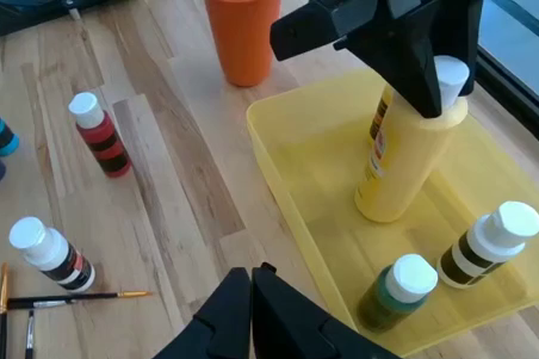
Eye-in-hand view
Prompt: If the frame were rotated by one half-turn, where would the red bottle @ column 97, row 129 sit relative to the orange cup, left or right?
Response: Right

Prompt: Suppose the image is mirrored top-to-bottom; is the orange cup then positioned higher in it than the red bottle @ column 97, row 129?
Response: No

Prompt: A point further along the ray from the orange cup past the red bottle @ column 97, row 129 lies on which side of the red bottle @ column 97, row 129, left or right?
Response: Left

Prompt: To set a cup down right next to the tall yellow bottle @ column 413, row 138, which side of the image should it go on, left or right?
Response: Right

